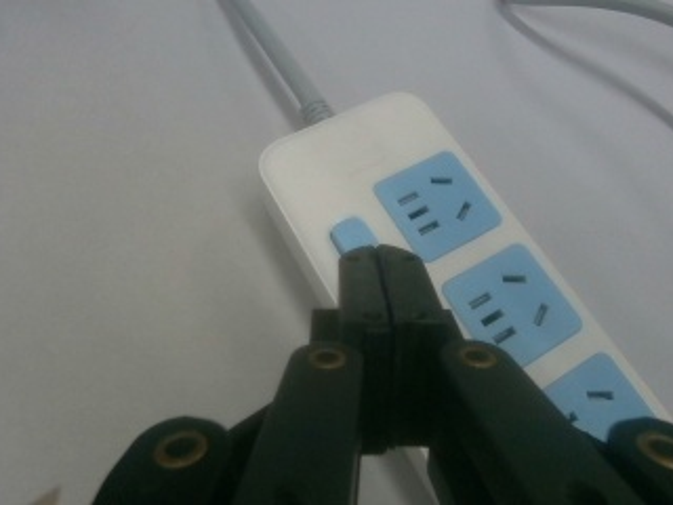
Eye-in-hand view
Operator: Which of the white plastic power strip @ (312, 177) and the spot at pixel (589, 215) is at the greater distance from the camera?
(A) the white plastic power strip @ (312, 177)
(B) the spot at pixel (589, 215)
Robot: B
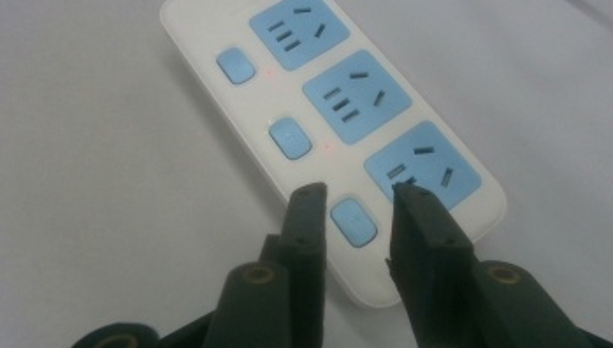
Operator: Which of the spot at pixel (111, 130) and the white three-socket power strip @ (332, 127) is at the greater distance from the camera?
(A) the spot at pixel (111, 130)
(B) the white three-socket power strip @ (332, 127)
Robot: A
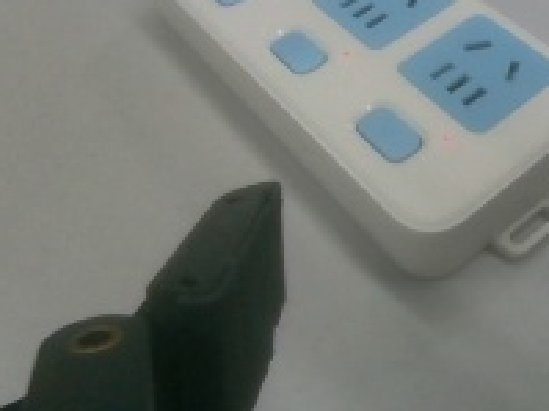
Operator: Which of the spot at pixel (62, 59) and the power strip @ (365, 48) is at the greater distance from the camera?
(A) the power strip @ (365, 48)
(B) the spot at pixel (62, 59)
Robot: B
